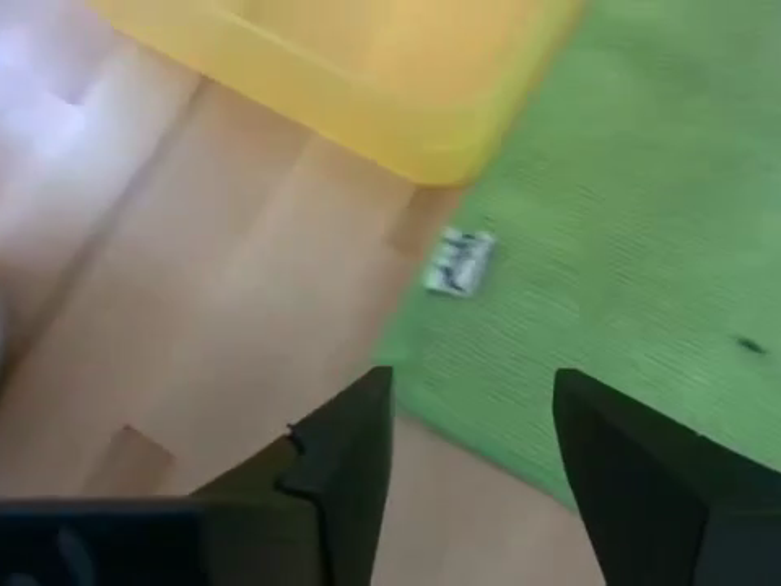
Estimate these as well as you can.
- How much do I need to move up or down, in my own frame, to center the gripper on the small white tag?
- The gripper's vertical error to the small white tag, expressed in its own frame, is 7 mm up.
- If the hand keeps moving straight where it points, how far until the fingertips are level with the small white tag?
- The forward distance from the fingertips along the tool axis to the small white tag is 76 mm.
